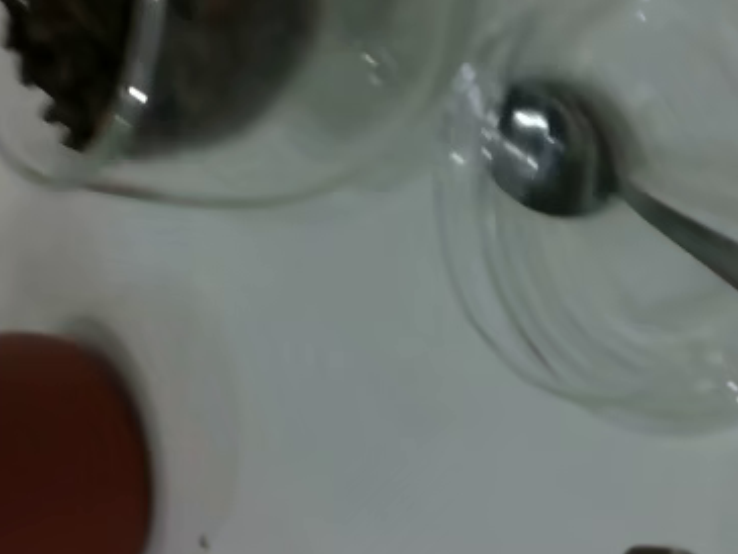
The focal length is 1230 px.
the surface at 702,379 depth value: 22.1 cm
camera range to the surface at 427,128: 27.3 cm
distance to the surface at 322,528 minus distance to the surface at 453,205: 4.7 cm
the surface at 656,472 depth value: 23.1 cm
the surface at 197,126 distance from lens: 23.5 cm
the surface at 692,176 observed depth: 22.0 cm
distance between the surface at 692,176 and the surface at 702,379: 3.7 cm
